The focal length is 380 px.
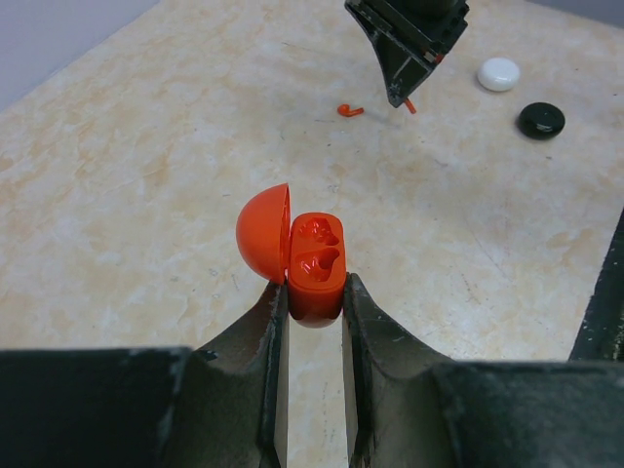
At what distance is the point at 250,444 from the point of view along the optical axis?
64 millimetres

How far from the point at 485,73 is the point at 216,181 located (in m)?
0.356

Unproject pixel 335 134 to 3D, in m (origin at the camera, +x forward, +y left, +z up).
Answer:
(0.453, -0.022, 0.120)

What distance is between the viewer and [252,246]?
123mm

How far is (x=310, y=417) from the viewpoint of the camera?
0.308 m

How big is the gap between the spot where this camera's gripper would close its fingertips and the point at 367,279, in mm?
221

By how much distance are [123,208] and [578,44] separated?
24.57 inches

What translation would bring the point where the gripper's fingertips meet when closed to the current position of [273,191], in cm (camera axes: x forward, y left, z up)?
(-1.0, 1.7, 3.5)

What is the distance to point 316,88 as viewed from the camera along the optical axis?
1.619 ft

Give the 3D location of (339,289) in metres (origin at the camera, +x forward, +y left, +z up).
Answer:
(0.125, -0.007, -0.018)

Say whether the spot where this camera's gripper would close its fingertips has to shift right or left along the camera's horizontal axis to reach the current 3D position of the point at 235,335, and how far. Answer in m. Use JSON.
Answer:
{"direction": "left", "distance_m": 0.020}

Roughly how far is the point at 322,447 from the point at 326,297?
0.745 ft

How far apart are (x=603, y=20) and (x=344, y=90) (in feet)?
1.315

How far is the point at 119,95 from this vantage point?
50.2 cm

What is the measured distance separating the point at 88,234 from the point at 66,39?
0.316m

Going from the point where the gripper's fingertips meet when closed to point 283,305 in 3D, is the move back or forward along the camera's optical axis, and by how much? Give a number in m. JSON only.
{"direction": "back", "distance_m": 0.029}

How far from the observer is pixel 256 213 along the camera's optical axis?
0.423 ft

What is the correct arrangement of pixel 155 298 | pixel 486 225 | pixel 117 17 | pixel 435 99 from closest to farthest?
pixel 155 298
pixel 486 225
pixel 435 99
pixel 117 17

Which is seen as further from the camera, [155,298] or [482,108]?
[482,108]

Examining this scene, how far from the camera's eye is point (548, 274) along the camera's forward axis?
35.9 cm

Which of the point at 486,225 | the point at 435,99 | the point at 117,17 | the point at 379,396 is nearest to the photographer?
the point at 379,396

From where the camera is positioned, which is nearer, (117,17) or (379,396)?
(379,396)

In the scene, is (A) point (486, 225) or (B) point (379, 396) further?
(A) point (486, 225)

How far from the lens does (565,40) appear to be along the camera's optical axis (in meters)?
0.521

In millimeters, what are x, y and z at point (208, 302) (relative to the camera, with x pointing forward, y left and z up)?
(358, 102, -64)

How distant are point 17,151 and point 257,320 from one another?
516 millimetres

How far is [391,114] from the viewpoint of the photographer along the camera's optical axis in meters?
0.466
